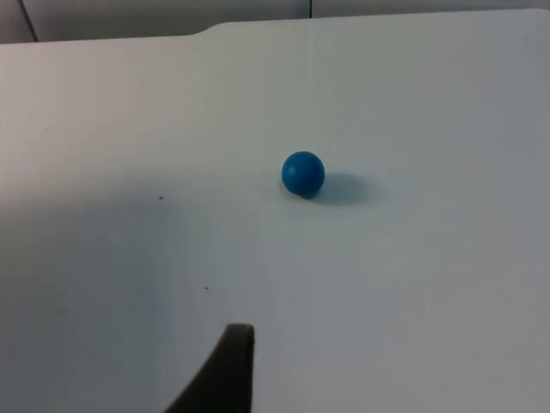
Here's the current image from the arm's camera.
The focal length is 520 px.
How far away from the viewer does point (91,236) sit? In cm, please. 49.5 cm.
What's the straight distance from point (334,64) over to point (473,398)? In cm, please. 43.8 cm.
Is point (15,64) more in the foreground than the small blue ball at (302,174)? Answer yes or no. No.
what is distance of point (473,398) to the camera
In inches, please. 15.2 in.
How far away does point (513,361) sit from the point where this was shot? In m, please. 0.403 m.
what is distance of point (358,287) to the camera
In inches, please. 17.7 in.
